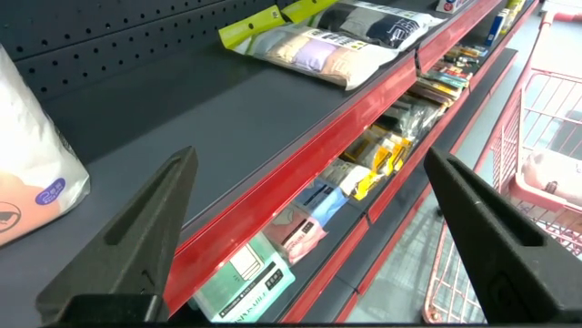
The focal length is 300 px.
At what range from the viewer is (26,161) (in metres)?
0.213

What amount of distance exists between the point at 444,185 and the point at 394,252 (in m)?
1.218

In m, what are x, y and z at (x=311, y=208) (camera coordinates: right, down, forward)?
(0.051, 0.092, 0.720)

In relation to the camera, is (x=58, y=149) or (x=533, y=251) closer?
(x=533, y=251)

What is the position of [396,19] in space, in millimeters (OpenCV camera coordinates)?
(165, -234, 455)

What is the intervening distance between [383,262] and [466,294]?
31.6 centimetres

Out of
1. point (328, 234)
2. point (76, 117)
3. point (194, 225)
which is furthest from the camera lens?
point (328, 234)

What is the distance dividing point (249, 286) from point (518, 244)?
55.2 cm

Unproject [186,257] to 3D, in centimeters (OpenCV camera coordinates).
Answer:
(-7.7, 6.5, 22.0)

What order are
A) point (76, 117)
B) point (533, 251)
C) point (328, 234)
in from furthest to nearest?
point (328, 234) > point (76, 117) > point (533, 251)

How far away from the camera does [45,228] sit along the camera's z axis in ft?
0.797

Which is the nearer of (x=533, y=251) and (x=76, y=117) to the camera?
(x=533, y=251)

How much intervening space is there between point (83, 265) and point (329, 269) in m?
0.659

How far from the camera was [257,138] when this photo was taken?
12.06 inches

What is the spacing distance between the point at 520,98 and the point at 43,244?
947 millimetres

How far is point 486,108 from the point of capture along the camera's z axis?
79.18 inches

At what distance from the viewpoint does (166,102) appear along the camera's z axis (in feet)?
1.228

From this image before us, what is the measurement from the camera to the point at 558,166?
54.6 cm

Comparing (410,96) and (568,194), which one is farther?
(410,96)

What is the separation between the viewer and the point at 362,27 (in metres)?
0.463

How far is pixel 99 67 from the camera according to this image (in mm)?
410

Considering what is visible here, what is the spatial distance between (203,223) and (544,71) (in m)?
0.953

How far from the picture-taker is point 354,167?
0.809 meters
